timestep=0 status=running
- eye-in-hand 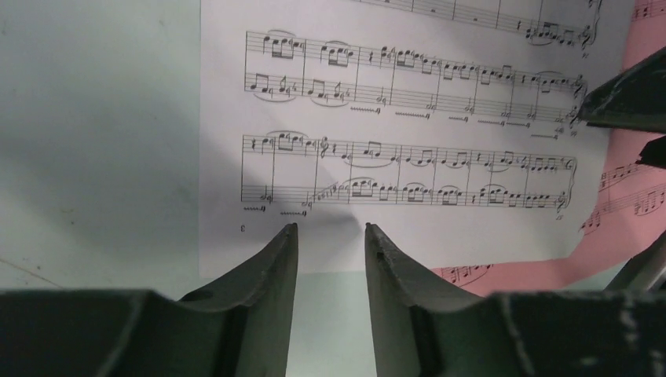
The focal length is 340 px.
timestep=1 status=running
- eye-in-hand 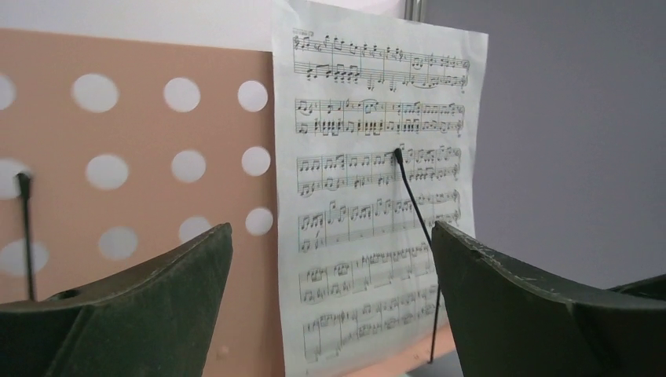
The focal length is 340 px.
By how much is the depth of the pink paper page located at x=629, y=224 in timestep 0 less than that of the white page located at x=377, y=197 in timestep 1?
7.1 centimetres

